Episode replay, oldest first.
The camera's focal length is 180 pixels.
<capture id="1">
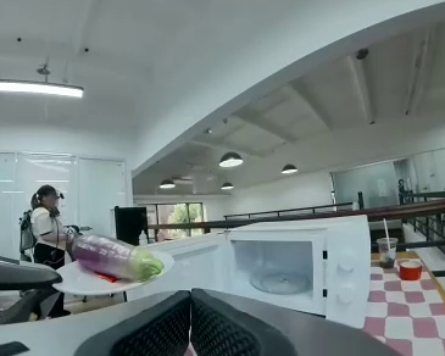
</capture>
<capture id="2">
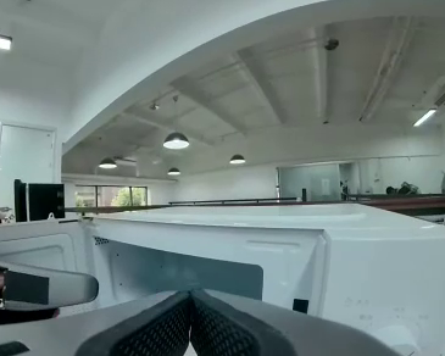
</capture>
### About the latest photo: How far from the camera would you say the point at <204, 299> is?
Approx. 0.08 m.

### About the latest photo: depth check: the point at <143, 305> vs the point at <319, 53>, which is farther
The point at <319, 53>.

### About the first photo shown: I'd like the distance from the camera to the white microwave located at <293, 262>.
Approx. 0.61 m.

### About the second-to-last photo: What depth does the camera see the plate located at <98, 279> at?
Approx. 0.14 m.

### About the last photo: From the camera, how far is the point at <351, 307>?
Approx. 0.08 m.

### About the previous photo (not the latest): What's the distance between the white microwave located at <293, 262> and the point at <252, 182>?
Approx. 5.75 m.

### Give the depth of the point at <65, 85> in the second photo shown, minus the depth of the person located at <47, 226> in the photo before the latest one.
1.34 m.

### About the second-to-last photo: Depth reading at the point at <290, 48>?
Approx. 1.38 m.

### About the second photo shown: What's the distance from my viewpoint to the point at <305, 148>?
Approx. 5.28 m.

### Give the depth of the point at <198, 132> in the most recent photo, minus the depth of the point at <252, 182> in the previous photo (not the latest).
-0.94 m.

